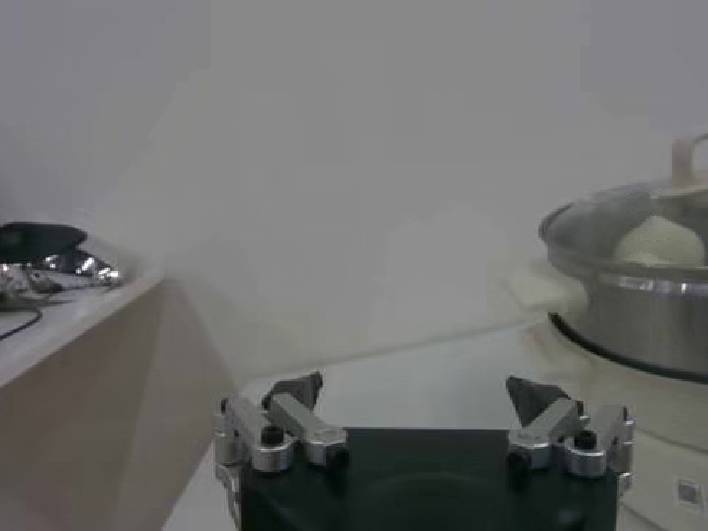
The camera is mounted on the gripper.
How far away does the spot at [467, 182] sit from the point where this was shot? It's about 0.67 metres away.
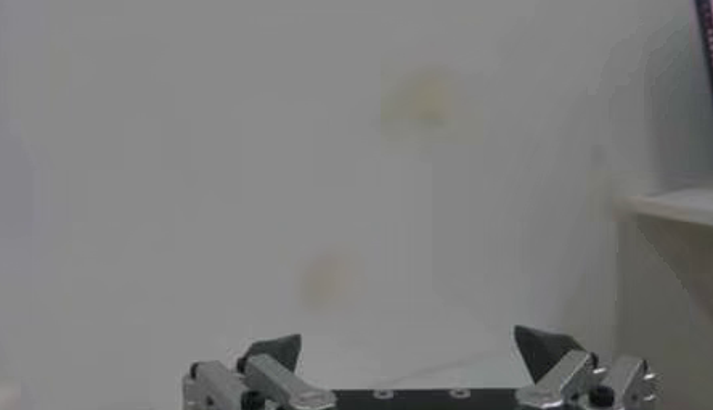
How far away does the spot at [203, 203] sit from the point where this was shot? It's about 0.62 metres away.
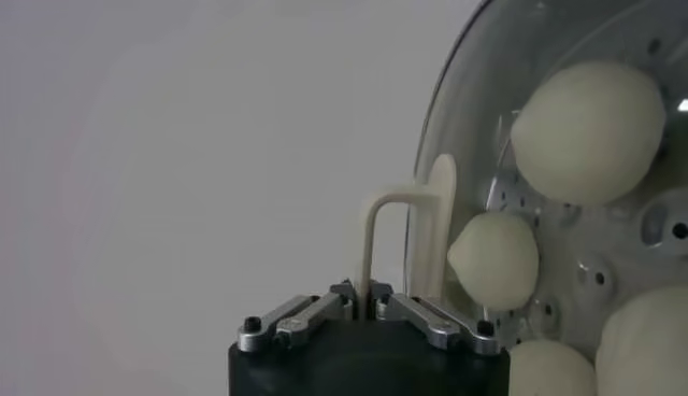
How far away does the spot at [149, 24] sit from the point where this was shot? It's about 0.46 metres away.
